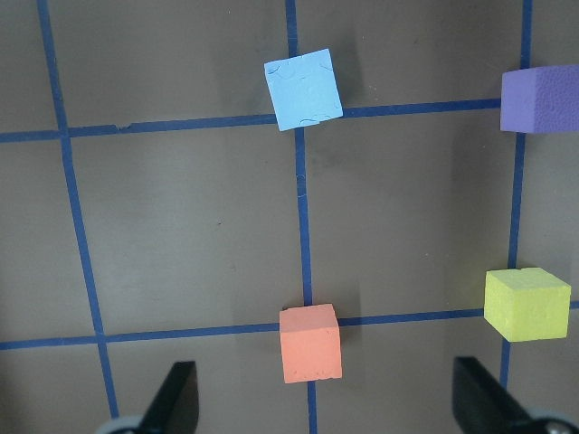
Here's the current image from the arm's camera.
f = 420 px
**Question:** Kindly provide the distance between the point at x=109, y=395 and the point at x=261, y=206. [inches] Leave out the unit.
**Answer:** 11.8

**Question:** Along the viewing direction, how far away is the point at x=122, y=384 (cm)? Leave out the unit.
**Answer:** 50.3

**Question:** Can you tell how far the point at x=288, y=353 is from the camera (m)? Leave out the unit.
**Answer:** 0.430

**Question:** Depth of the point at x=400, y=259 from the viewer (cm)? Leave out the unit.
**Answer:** 47.5

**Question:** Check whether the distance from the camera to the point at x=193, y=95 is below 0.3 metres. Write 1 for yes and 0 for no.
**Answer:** 0

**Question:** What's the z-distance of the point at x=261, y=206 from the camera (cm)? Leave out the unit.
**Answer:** 45.6

